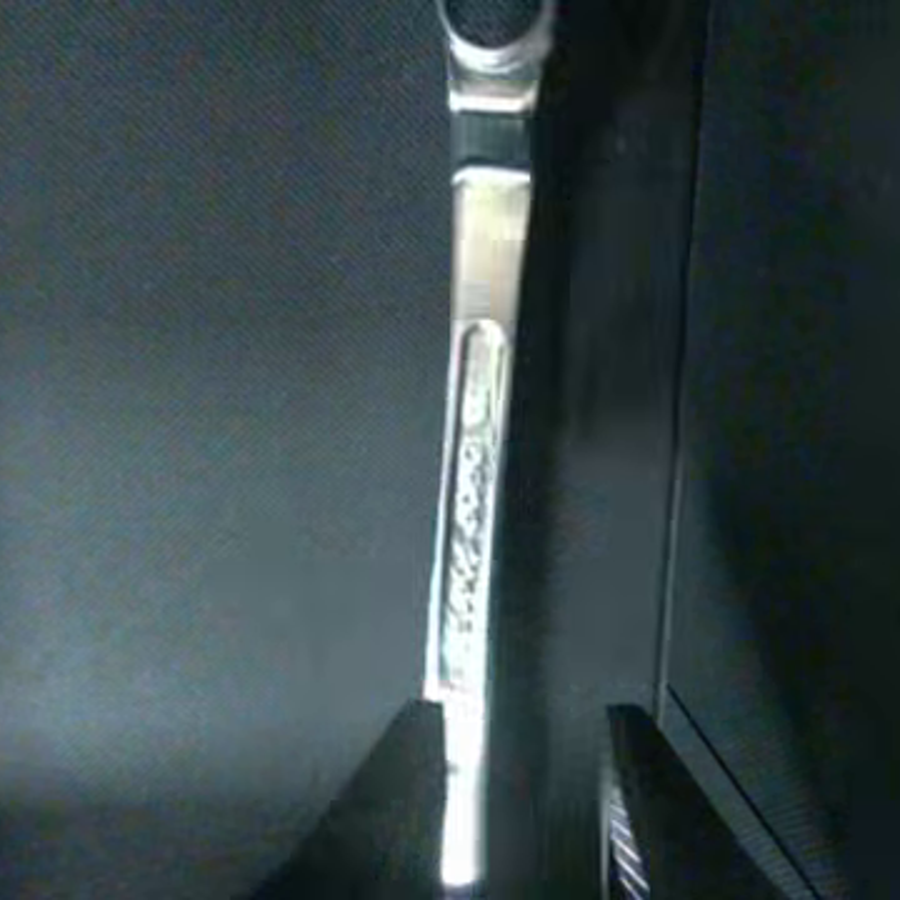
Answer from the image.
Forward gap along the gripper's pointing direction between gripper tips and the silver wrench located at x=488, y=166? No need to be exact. 45 mm
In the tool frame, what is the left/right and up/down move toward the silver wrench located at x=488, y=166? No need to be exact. 5 mm to the left and 60 mm up
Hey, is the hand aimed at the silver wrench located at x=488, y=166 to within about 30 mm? nope
